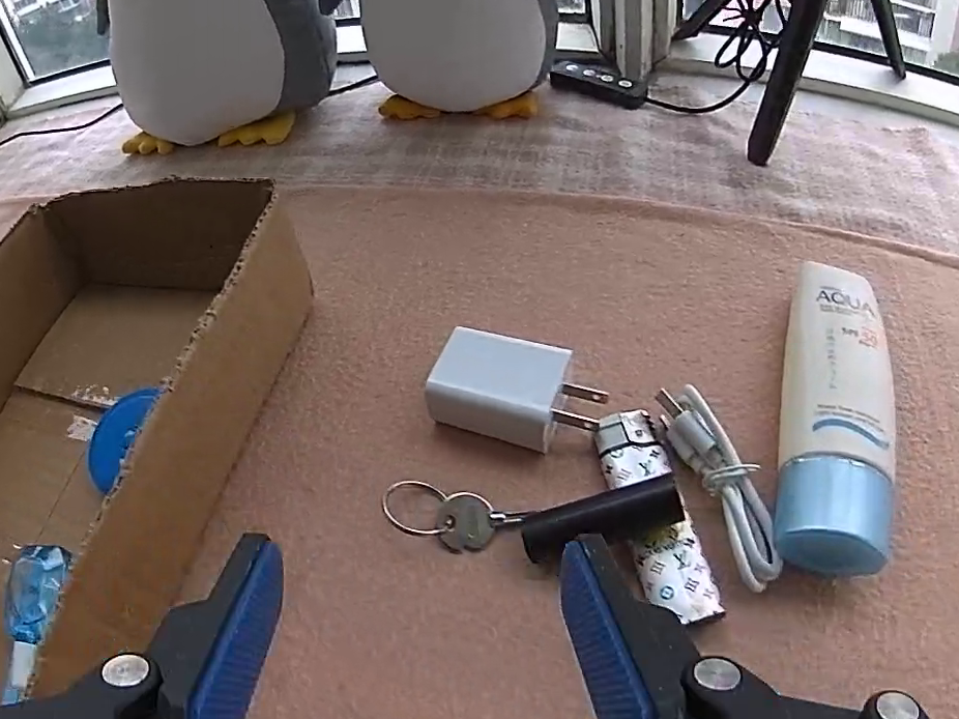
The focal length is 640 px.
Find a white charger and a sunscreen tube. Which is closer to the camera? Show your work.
White charger: at (494, 385), depth ≈ 22.4 cm
Sunscreen tube: at (833, 512), depth ≈ 16.4 cm
Depths: 16.4 < 22.4
Answer: sunscreen tube
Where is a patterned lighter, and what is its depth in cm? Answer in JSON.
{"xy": [672, 568], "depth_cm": 18.4}
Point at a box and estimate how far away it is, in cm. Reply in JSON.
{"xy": [183, 287], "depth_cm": 31.5}
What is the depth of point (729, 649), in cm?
17.3
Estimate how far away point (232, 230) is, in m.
0.28
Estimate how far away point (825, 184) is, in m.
0.30
